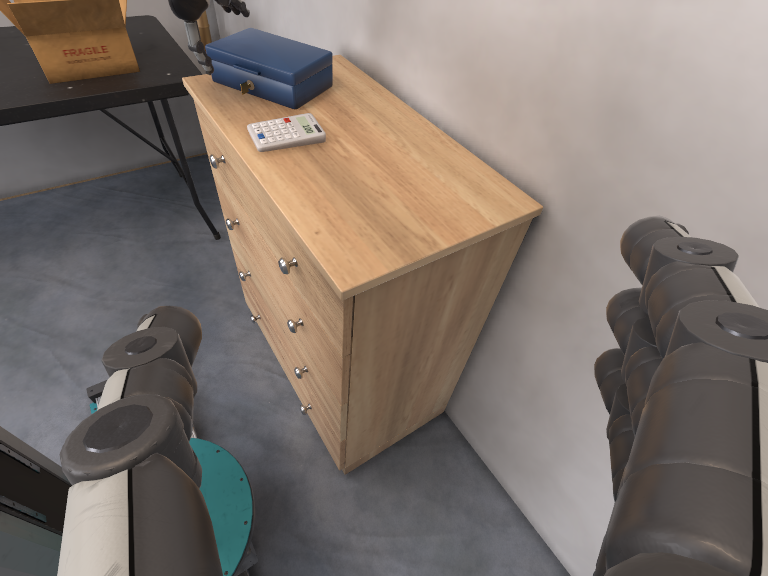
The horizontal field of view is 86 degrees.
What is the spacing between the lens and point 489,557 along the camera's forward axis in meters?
1.225

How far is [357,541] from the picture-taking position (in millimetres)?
1222

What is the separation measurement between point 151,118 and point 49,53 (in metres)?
0.953

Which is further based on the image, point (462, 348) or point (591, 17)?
point (462, 348)

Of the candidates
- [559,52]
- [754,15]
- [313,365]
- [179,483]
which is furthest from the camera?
[313,365]

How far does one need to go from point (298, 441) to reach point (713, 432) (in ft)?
4.849

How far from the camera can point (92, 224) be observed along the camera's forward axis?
1.989 metres

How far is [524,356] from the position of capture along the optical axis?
3.353 ft

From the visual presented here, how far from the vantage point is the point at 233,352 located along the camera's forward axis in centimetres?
160.0

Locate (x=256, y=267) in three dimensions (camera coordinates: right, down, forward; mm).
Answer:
(-367, -59, 1186)

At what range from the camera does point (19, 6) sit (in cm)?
112.4

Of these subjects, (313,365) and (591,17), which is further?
(313,365)

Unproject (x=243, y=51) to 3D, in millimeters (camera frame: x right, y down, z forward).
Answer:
(-325, -547, 952)

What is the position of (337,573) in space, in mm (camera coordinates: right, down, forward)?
(-132, 809, 1166)

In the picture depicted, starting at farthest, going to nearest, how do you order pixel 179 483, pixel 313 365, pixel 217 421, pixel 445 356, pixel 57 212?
pixel 57 212 → pixel 217 421 → pixel 445 356 → pixel 313 365 → pixel 179 483

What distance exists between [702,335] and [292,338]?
3.639ft

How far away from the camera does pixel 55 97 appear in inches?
49.99

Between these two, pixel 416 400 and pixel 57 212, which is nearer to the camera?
pixel 416 400

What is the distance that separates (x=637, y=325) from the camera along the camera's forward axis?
0.109 metres

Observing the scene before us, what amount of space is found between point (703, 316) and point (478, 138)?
0.889 metres

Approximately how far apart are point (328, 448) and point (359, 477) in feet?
0.501

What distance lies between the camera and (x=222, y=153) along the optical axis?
1004 mm

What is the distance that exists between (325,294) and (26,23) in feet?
4.210
